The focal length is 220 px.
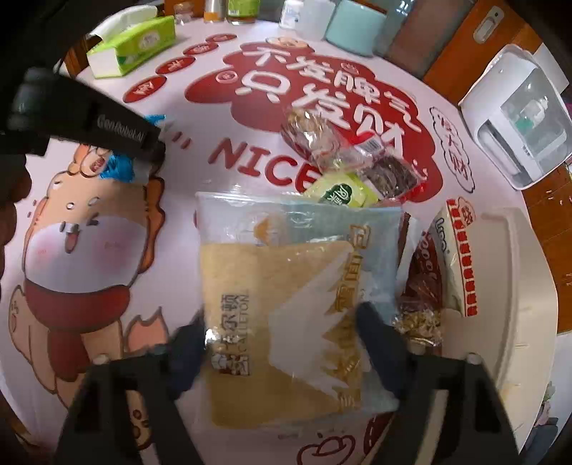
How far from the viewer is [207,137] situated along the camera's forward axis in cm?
16.3

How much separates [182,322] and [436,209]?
253mm

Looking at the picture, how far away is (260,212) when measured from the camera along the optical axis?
11.1cm

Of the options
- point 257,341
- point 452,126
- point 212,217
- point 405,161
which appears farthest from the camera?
point 452,126

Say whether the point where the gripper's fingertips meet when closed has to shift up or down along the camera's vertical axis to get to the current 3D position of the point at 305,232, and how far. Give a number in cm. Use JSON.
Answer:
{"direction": "up", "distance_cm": 4.3}

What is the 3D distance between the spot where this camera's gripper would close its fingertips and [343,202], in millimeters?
79

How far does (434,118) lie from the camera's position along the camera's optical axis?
0.911ft

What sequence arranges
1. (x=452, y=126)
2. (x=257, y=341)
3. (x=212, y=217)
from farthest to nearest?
(x=452, y=126) > (x=212, y=217) > (x=257, y=341)

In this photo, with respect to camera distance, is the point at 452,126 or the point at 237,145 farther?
the point at 452,126

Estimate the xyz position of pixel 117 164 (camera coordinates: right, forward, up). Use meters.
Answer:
(-0.120, 0.113, 0.058)

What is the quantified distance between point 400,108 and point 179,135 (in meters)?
0.304

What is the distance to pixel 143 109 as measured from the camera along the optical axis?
16.2 cm

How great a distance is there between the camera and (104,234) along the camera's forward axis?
0.121 m

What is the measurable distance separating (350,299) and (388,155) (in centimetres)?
16.7

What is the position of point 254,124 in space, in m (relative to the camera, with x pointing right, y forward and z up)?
(-0.029, 0.177, 0.112)

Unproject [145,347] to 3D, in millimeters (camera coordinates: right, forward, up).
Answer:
(-90, 107, -65)

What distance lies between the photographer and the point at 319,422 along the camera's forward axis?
0.111 metres

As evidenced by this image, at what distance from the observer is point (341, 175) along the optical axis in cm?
15.8

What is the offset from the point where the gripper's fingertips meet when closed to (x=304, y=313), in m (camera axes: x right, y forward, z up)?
(0.007, -0.034, 0.006)

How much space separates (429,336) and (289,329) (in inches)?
3.44

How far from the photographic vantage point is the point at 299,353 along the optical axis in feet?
0.297

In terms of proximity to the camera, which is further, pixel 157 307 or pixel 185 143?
pixel 185 143

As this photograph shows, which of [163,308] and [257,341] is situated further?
[163,308]

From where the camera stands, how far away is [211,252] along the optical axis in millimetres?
98

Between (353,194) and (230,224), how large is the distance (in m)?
0.093

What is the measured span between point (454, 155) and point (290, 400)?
1.247ft

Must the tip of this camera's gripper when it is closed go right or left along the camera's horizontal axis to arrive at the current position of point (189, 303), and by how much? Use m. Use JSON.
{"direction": "left", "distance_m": 0.061}
